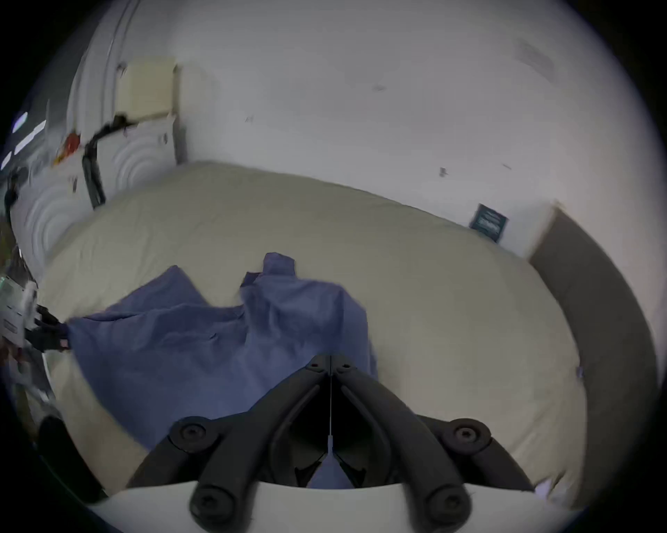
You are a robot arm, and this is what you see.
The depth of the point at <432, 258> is 49.1 cm.
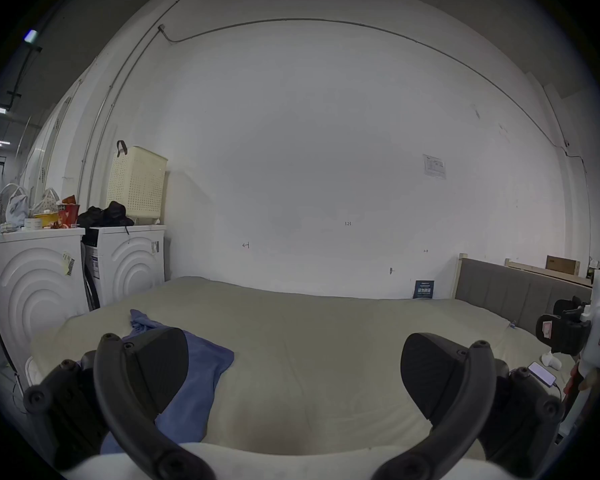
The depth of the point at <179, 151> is 119.3 cm.
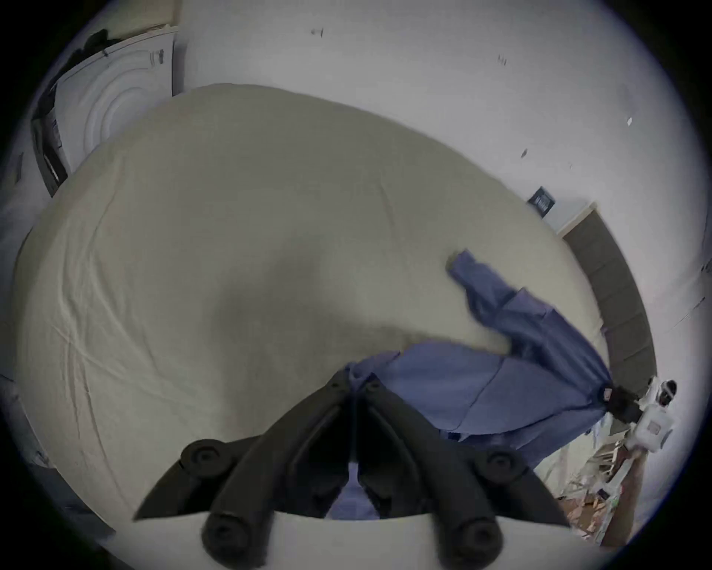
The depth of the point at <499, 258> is 35.4 cm.
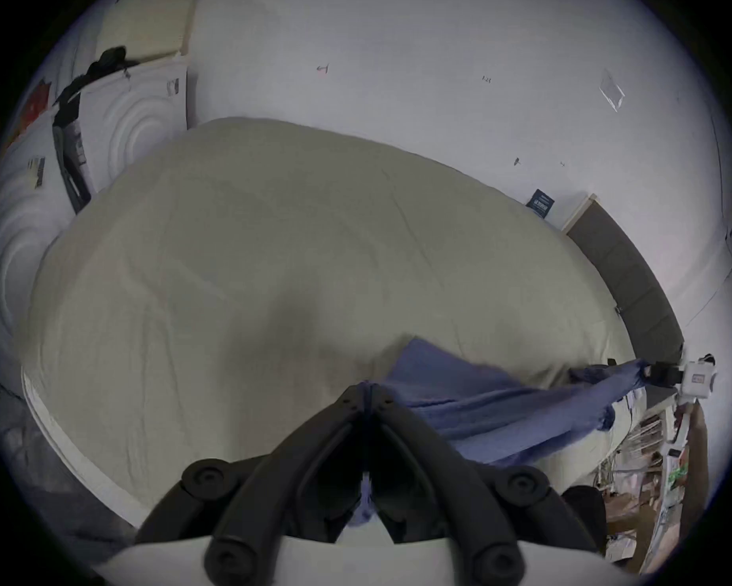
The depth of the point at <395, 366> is 24.5 cm.
